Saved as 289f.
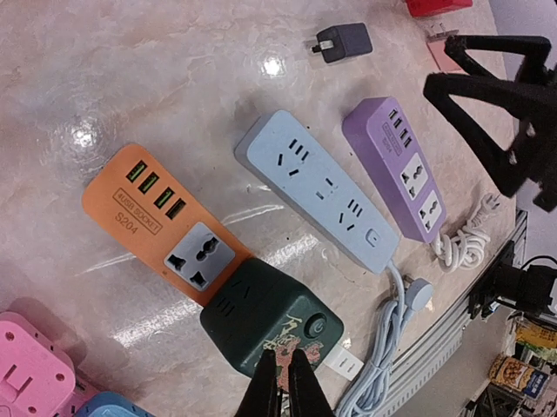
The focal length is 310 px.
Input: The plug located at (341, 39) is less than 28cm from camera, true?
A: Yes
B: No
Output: A
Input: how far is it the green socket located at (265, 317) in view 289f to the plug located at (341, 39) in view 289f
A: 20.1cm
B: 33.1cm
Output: A
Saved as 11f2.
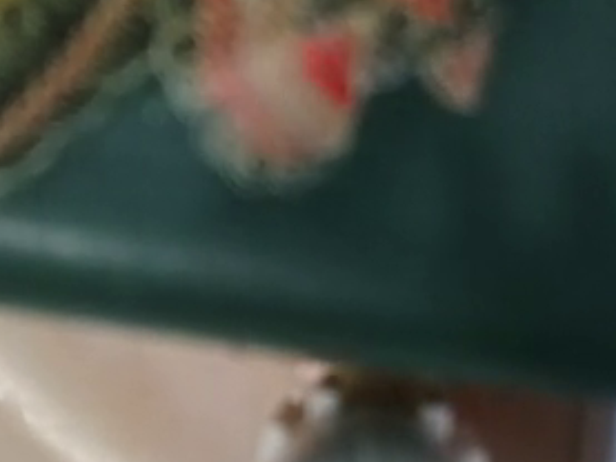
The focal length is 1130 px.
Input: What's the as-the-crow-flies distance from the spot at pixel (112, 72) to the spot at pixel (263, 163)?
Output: 0.8cm
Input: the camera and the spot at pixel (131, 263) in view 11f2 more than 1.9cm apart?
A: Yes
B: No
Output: A
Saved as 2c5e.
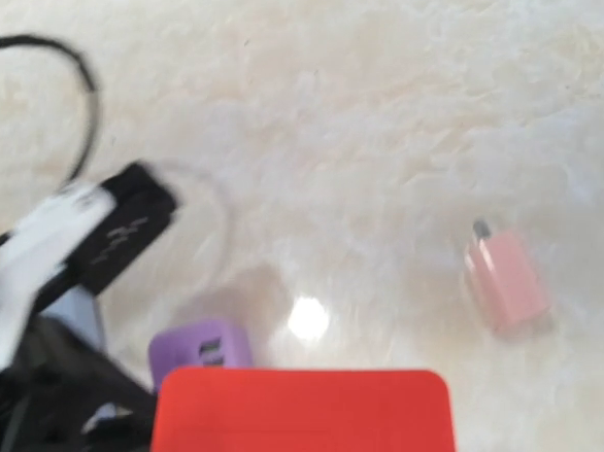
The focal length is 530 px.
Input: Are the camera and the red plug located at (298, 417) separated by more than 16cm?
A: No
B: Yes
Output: A
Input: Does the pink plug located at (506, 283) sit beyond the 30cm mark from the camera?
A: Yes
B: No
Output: B
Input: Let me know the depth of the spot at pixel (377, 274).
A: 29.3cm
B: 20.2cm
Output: A
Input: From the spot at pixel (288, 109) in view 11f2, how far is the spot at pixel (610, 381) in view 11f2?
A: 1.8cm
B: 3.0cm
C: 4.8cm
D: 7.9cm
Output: A
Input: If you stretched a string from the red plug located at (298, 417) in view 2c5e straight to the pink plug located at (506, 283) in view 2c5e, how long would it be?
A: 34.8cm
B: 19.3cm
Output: B
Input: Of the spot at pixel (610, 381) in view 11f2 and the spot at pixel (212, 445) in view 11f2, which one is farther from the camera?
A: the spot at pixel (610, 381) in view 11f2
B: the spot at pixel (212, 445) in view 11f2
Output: B
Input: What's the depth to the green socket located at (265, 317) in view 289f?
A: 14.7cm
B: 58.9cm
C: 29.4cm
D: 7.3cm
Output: A
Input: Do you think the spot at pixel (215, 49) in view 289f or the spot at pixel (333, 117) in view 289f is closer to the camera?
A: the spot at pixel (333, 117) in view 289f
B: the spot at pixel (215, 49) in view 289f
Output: B
